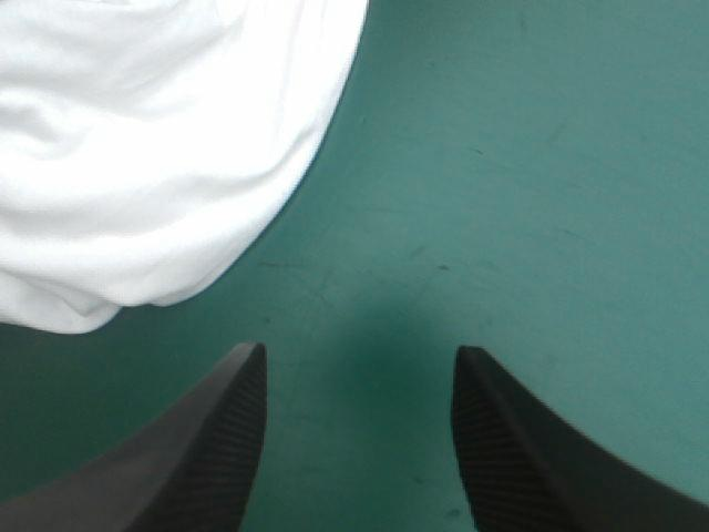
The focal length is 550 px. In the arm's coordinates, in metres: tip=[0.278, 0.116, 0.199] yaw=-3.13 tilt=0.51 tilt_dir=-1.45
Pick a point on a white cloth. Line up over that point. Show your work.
White cloth: pixel (207, 160)
Spot straight below the gripper: (372, 351)
Error right in the image: about -0.075 m
Error up in the image: about 0.085 m
Image right, in the arm's axes = (cos(yaw), sin(yaw)) = (cos(-3.13), sin(-3.13)) = (-1.000, -0.012)
Image up, in the arm's axes = (-sin(yaw), cos(yaw)) = (0.012, -1.000)
Move = error right * image right + error up * image up = -0.075 * (-1.000, -0.012) + 0.085 * (0.012, -1.000) = (0.076, -0.084) m
New position = tip + move = (0.278, 0.116) + (0.076, -0.084) = (0.354, 0.032) m
Distance to move = sqrt(0.076^2 + (-0.084)^2) = 0.113 m
Lined up to begin with (within 0.02 m)? 0.113 >= 0.02, so no
